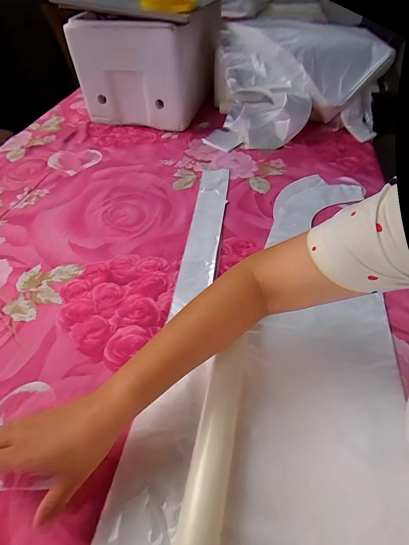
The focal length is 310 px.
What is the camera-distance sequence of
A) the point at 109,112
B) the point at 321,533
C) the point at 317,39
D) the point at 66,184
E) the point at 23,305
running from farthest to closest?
the point at 109,112 → the point at 317,39 → the point at 66,184 → the point at 23,305 → the point at 321,533

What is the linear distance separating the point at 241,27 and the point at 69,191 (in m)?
0.62

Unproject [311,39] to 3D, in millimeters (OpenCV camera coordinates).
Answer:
(263, -572, 772)

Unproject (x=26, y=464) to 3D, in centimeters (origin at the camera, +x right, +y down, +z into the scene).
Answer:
(-15.3, 16.5, 27.1)

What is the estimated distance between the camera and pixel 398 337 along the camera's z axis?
43.1 centimetres

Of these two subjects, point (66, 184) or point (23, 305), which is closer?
point (23, 305)

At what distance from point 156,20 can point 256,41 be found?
263mm

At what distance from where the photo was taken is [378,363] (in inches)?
16.07

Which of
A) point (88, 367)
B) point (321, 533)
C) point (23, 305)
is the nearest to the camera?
point (321, 533)

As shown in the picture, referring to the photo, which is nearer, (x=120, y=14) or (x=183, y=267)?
(x=183, y=267)

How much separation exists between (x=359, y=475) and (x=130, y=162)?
0.72m

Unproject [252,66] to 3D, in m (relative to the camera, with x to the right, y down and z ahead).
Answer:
(0.125, -0.538, 0.818)

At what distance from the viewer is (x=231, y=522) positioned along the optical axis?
294mm

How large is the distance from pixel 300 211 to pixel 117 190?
1.260 feet

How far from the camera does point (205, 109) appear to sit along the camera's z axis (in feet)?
3.15

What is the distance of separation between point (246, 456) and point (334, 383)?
5.77 inches

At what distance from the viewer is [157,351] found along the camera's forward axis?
1.016 ft

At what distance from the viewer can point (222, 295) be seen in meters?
0.33

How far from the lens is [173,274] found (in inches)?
20.29

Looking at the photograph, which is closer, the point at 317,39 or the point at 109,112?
the point at 317,39

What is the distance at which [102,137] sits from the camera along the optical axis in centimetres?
84.3

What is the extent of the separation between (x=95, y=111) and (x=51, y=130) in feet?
0.42

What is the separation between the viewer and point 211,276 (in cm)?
50.7
